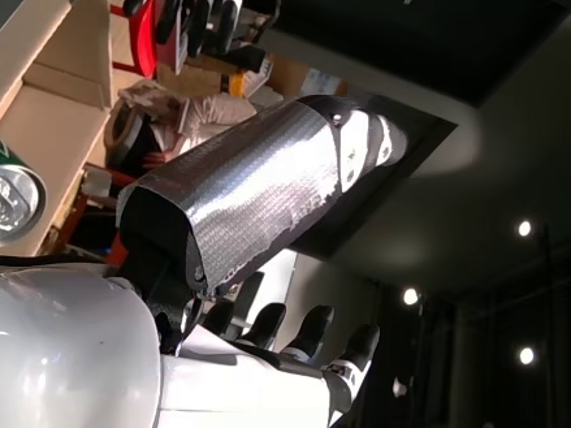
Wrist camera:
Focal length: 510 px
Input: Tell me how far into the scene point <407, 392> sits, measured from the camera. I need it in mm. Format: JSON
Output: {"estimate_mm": 5554}
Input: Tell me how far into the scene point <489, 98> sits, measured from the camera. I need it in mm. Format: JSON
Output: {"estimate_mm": 3632}
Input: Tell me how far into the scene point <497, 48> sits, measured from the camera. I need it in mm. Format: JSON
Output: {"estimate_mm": 3398}
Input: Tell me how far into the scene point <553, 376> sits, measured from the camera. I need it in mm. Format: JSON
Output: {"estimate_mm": 4235}
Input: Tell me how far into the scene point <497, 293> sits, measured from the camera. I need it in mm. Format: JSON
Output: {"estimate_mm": 5404}
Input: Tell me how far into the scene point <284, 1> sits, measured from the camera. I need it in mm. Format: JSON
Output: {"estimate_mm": 3592}
